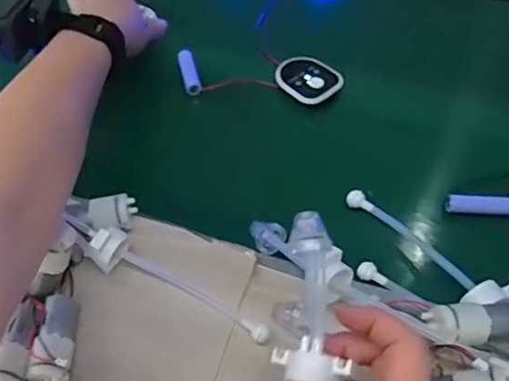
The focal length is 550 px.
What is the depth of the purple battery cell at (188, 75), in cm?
52.5
